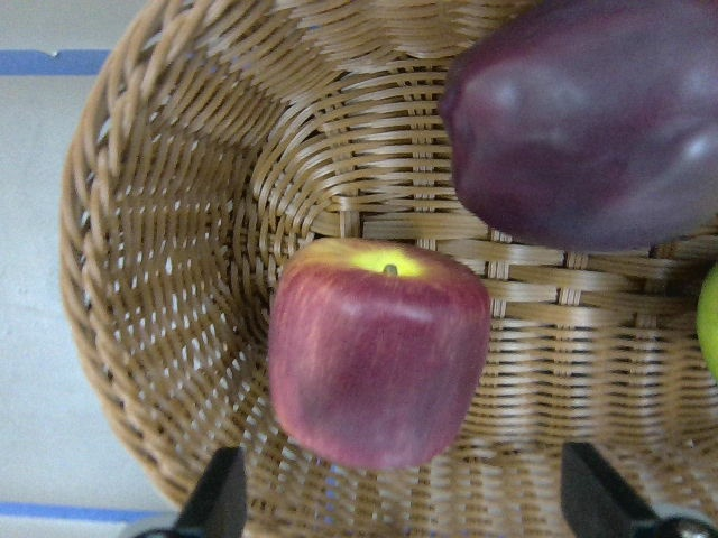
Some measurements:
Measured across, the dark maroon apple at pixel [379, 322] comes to 7.1 centimeters.
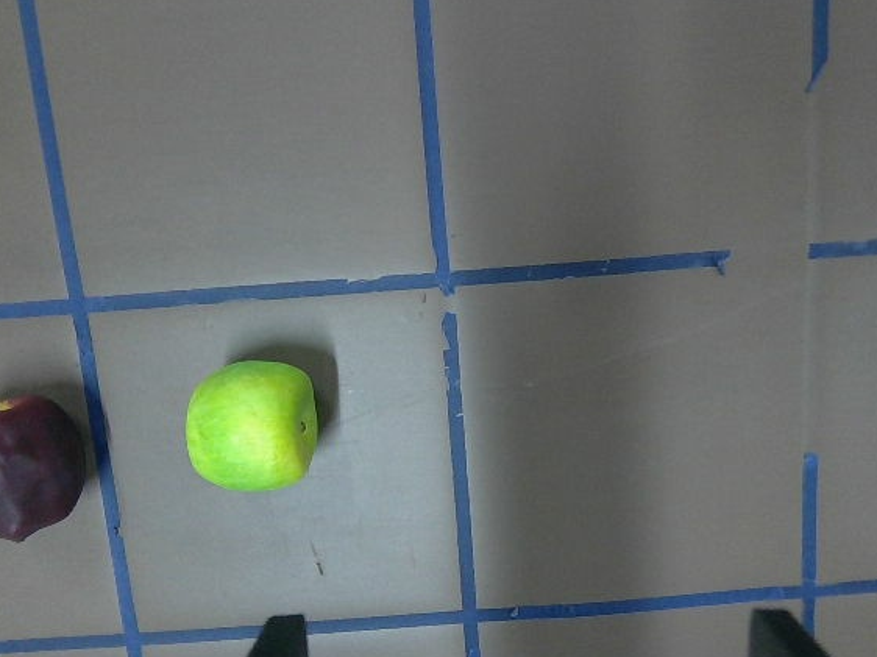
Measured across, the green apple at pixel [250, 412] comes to 7.6 centimeters.
